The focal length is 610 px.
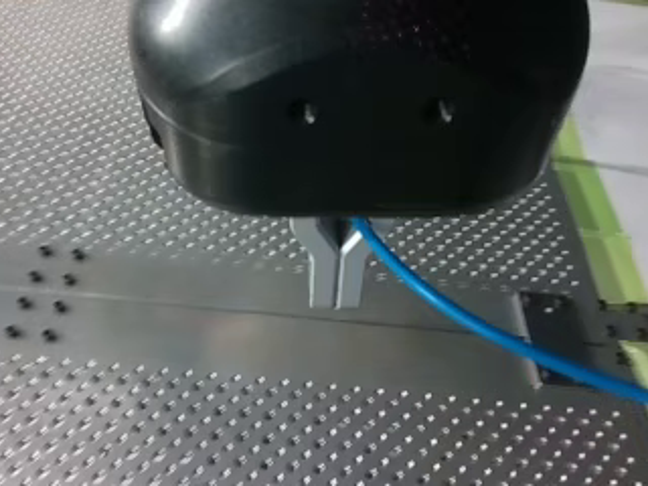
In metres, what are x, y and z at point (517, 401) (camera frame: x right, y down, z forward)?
(0.162, 0.134, 0.523)

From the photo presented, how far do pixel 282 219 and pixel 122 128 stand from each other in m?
0.22

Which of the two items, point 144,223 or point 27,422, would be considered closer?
point 27,422

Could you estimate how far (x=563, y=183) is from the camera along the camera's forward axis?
28.43 inches

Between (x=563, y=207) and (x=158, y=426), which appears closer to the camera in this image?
(x=158, y=426)

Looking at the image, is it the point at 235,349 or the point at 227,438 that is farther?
the point at 235,349

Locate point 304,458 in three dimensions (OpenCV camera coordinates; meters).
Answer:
(-0.015, 0.166, 0.468)

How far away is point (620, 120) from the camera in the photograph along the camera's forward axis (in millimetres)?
829

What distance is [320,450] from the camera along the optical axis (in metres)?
0.47

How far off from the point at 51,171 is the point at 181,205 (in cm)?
14.3

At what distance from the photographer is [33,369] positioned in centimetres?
48.3

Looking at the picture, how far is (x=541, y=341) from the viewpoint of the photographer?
0.56 m

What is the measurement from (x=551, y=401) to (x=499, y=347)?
0.06m

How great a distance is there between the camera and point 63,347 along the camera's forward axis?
499 millimetres

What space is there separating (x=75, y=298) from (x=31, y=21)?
470mm

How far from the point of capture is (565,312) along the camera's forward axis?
0.59 m

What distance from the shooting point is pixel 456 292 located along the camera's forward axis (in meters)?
0.59

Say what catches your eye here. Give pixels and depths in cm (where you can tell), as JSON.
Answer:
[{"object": "bench", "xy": [55, 160], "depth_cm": 64.1}, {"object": "plain metal strip", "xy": [158, 308], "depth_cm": 53.6}, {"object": "blue cable", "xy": [501, 339]}]
